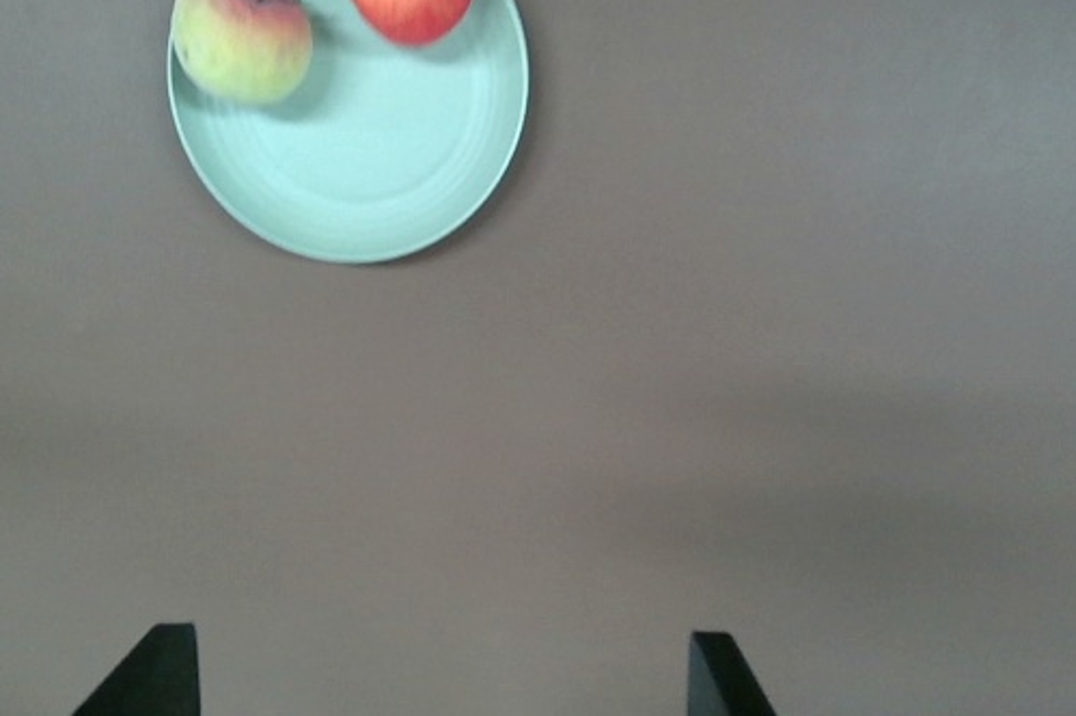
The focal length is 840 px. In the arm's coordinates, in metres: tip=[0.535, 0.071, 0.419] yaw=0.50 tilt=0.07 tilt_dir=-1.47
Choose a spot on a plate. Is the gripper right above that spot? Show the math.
Plate: pixel (393, 143)
Spot straight below the gripper: (500, 319)
Gap right in the image ≈ -0.068 m
Gap up in the image ≈ 0.117 m
Image right, in the arm's axes = (cos(yaw), sin(yaw)) = (cos(0.50), sin(0.50)) = (0.878, 0.479)
Image up, in the arm's axes = (-sin(yaw), cos(yaw)) = (-0.479, 0.878)
Move = gap right × image right + gap up × image up = -0.068 × (0.878, 0.479) + 0.117 × (-0.479, 0.878) = (-0.116, 0.070) m
Goal = tip + move = (0.535, 0.071) + (-0.116, 0.070) = (0.419, 0.141) m
Distance to move = √((-0.116)² + 0.070²) = 0.135 m
Lined up (within 0.02 m)? 0.135 ≥ 0.02, so no
